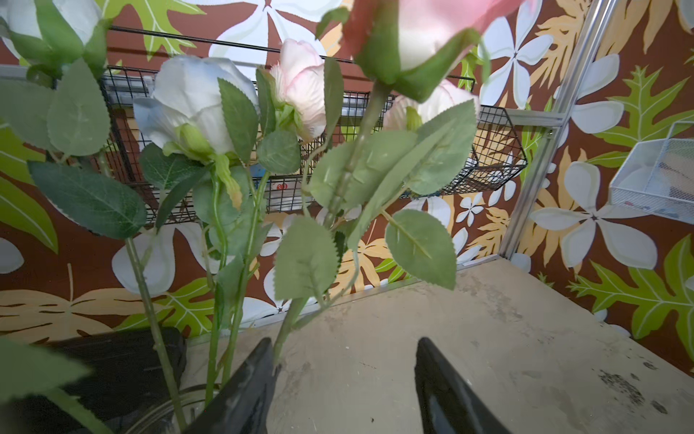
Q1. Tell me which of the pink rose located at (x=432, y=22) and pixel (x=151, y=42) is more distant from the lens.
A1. pixel (x=151, y=42)

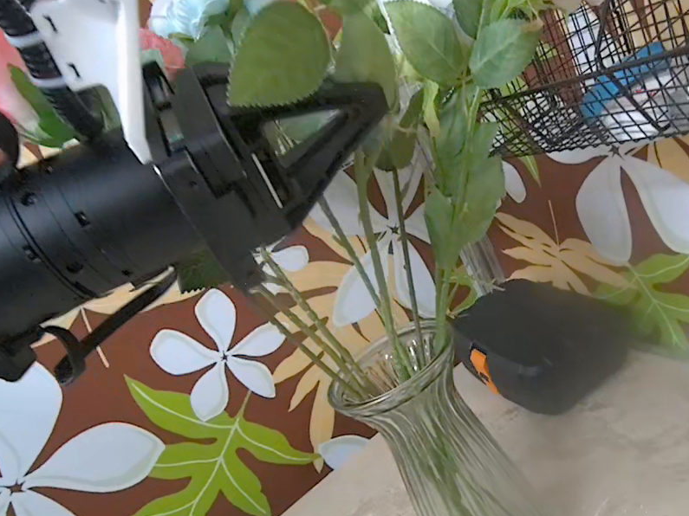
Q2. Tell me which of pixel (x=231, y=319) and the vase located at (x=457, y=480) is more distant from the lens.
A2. pixel (x=231, y=319)

